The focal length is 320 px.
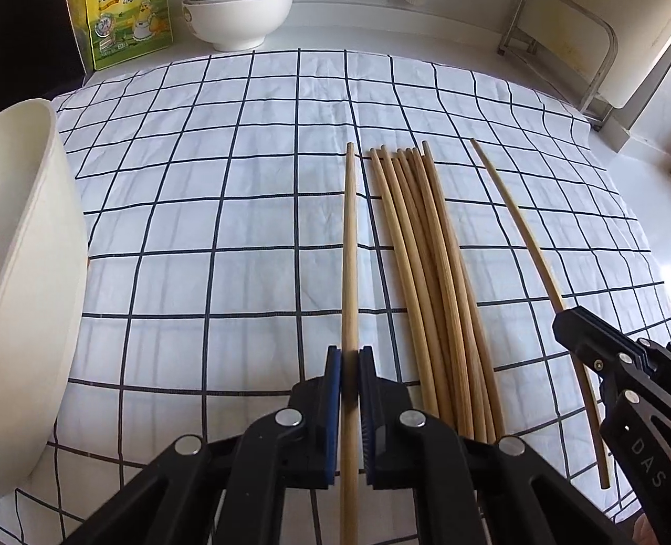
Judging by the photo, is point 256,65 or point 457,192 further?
point 256,65

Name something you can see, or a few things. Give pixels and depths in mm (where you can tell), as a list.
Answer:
- checked cloth (218, 196): 188 mm
- metal rack (559, 44): 294 mm
- yellow seasoning pouch (131, 12)
- white tilted container (34, 238)
- single chopstick (349, 238): 157 mm

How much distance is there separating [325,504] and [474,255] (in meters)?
0.161

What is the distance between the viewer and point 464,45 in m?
0.402

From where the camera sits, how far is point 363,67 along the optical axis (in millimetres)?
271

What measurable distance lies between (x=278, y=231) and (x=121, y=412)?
5.15 inches

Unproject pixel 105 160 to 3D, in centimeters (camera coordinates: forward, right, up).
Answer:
(20.1, -18.7, 9.1)

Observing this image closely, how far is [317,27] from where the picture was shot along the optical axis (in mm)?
365

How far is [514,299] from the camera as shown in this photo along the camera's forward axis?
0.173 m

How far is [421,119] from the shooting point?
9.93 inches

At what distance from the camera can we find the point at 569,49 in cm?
28.1

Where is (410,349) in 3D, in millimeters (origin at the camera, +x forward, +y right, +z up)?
(153, 37, -38)

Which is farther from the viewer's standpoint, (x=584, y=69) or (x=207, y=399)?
(x=584, y=69)

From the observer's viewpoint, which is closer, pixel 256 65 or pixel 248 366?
pixel 248 366

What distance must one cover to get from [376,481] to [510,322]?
137 millimetres

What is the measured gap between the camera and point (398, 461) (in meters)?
0.067

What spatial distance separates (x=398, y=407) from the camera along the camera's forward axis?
0.084m

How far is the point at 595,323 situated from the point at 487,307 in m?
0.065
